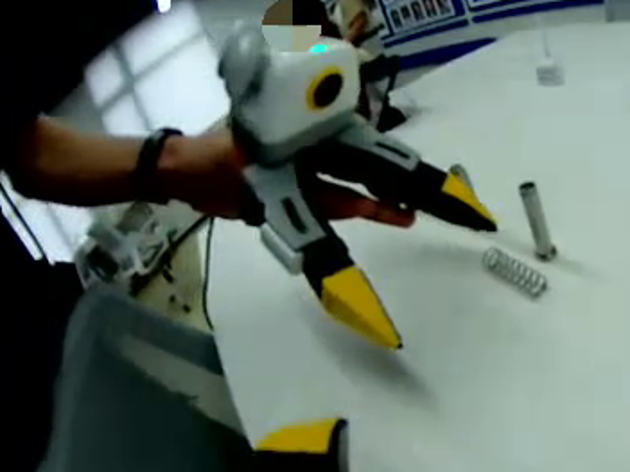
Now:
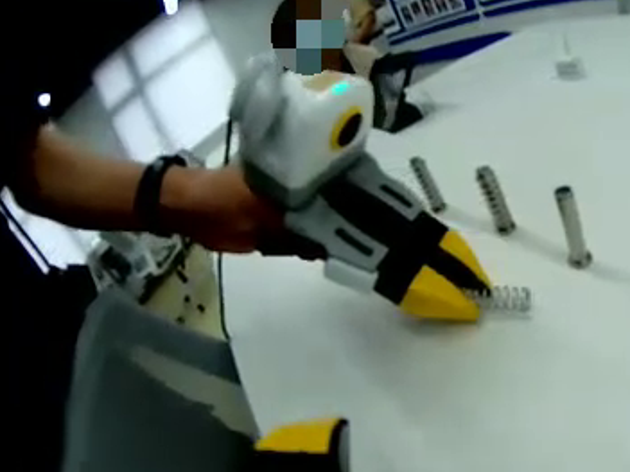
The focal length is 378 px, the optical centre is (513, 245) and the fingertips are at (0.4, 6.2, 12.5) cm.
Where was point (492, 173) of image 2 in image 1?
[464, 171]
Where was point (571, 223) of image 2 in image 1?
[536, 218]
